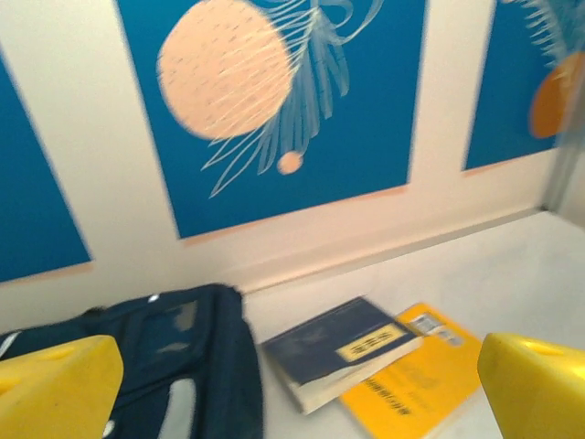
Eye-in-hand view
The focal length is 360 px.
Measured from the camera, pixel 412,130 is 24.1 inches away.
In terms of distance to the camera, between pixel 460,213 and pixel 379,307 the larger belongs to pixel 460,213.
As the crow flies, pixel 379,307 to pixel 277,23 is 16.9 inches.
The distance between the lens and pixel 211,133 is 19.5 inches.
